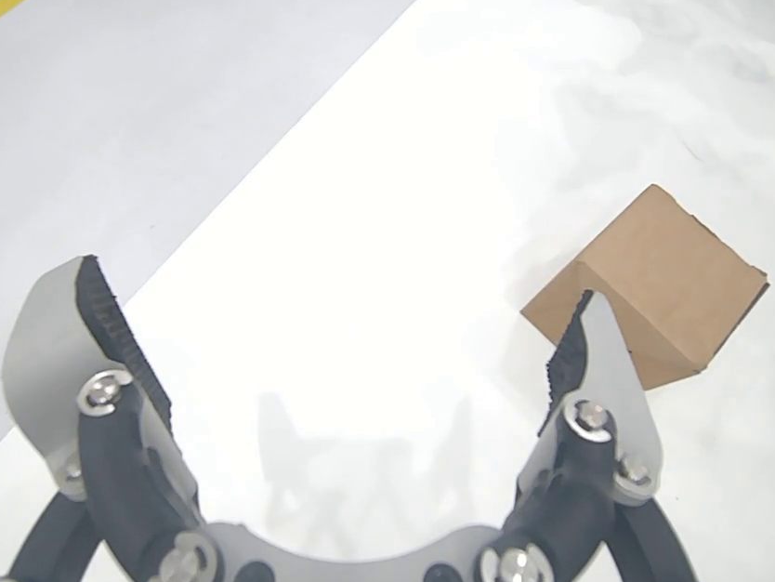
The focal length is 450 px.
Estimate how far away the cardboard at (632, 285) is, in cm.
21.7
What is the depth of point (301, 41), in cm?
132.4
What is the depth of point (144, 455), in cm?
7.5
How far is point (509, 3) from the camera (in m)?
0.45
